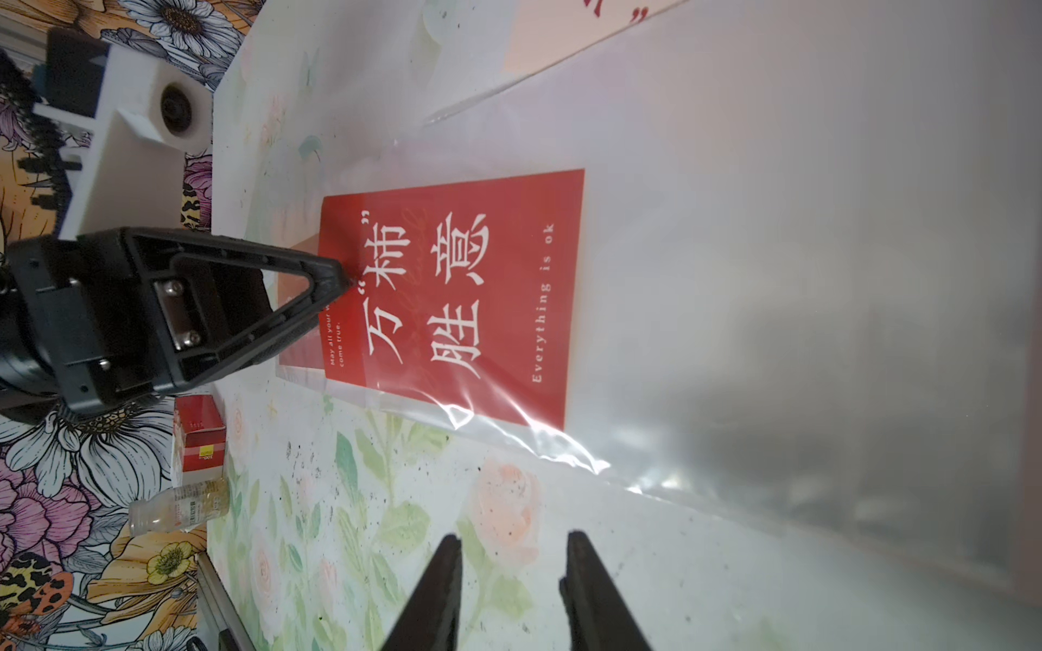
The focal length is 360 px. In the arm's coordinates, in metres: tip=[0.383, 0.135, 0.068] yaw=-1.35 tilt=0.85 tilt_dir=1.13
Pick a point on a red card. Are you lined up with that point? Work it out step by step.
Red card: at (451, 299)
Where the gripper would land, going straight down: (615, 485)
Gap right in the image ≈ -0.075 m
Gap up in the image ≈ 0.070 m
Image right, in the arm's axes = (cos(yaw), sin(yaw)) = (cos(-1.35), sin(-1.35)) = (0.219, -0.976)
Image up, in the arm's axes = (-sin(yaw), cos(yaw)) = (0.976, 0.219)
Move = gap right · image right + gap up · image up = -0.075 · (0.219, -0.976) + 0.070 · (0.976, 0.219) = (0.052, 0.089) m
Goal = tip + move = (0.383, 0.135) + (0.052, 0.089) = (0.435, 0.224) m
Distance to move = √(0.052² + 0.089²) = 0.103 m
Lined up (within 0.02 m)? 0.103 ≥ 0.02, so no
